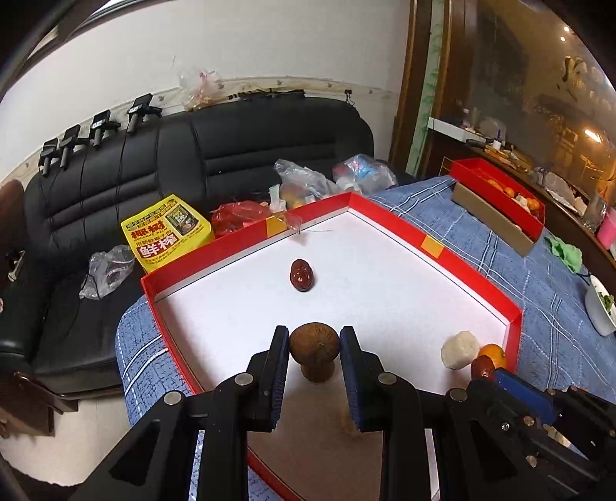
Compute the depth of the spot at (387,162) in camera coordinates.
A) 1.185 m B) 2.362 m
A
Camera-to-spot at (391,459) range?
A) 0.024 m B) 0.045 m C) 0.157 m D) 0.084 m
B
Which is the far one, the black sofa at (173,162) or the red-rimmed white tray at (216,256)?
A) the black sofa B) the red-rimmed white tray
A
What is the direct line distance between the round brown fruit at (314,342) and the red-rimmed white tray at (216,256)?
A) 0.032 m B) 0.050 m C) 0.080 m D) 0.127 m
D
